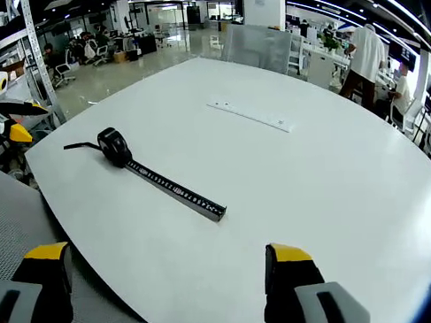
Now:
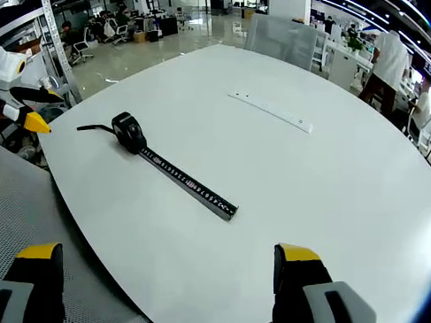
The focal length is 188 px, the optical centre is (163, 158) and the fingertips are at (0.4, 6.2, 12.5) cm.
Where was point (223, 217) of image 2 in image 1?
[212, 218]
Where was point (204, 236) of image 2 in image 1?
[196, 239]
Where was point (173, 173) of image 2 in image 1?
[159, 182]
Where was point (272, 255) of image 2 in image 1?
[263, 255]
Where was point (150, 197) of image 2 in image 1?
[139, 207]
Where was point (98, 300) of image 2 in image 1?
[96, 310]
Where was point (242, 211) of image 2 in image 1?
[230, 212]
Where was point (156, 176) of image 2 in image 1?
[143, 186]
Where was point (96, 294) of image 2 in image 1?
[94, 304]
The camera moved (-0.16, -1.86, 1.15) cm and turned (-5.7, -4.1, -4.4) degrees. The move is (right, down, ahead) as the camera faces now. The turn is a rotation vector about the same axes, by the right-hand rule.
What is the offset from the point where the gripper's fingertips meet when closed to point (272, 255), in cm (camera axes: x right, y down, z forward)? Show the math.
Same point in image 1: (263, 255)
Lens distortion: too large to triangulate
Depth ≈ 24.6 cm
Right of the camera ≈ 18.2 cm
Down from the camera ≈ 16.1 cm
From the fingertips = (right, down, depth) − fingertips = (18.2, 16.1, 24.6) − (0.4, 6.2, 12.5) = (17.8, 9.9, 12.1) cm
Would closing now pinch that exact spot? no
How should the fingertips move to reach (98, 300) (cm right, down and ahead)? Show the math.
Same point in image 1: (96, 310)
Lens distortion: too large to triangulate
Depth ≈ 22.4 cm
Right of the camera ≈ -10.3 cm
Down from the camera ≈ 22.6 cm
From the fingertips = (right, down, depth) − fingertips = (-10.3, 22.6, 22.4) − (0.4, 6.2, 12.5) = (-10.7, 16.4, 9.9) cm
Would closing now pinch that exact spot? no
